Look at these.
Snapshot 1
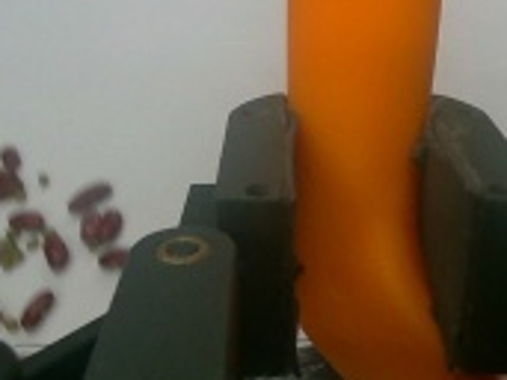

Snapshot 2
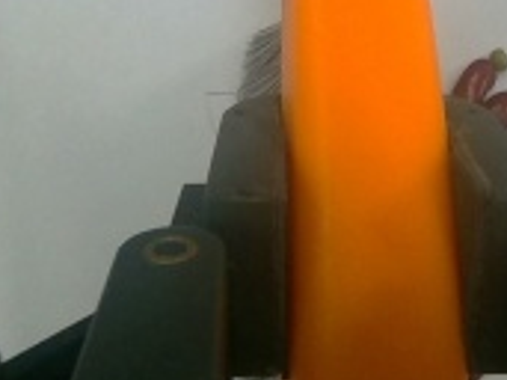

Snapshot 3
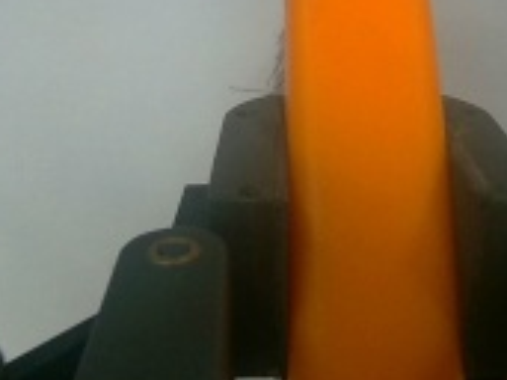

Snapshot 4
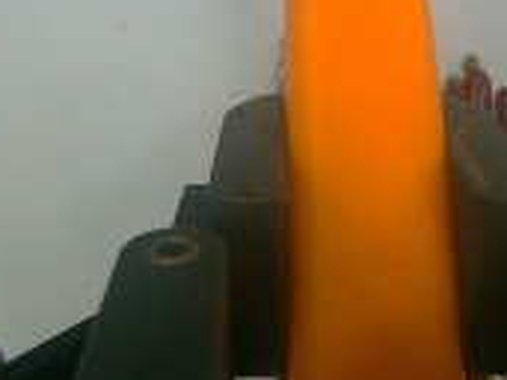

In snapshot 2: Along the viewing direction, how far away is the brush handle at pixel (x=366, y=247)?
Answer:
0.079m
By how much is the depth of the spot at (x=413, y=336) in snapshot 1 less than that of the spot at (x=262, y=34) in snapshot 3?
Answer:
0.081m
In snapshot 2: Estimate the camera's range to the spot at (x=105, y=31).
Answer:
0.173m
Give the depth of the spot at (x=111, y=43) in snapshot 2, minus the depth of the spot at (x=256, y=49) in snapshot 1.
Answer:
-0.130m
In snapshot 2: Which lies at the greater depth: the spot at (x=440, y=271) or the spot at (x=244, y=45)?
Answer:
the spot at (x=244, y=45)
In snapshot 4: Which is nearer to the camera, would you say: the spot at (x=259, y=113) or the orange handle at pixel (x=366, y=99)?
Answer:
the orange handle at pixel (x=366, y=99)
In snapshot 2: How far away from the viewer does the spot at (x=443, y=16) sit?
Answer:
0.159m
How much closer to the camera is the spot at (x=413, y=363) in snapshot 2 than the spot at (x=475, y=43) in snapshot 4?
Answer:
0.105m
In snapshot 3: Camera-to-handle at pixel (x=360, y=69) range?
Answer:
0.075m
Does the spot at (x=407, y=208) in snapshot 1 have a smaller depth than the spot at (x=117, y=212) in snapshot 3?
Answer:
yes
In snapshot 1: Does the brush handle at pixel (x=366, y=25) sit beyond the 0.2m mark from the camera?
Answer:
no
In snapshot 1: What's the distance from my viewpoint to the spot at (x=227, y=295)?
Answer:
0.065m
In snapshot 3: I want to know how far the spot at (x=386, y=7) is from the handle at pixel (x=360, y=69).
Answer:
0.009m
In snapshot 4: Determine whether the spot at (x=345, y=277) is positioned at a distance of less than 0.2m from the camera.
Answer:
yes
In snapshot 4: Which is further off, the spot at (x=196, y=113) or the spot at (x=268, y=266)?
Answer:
the spot at (x=196, y=113)
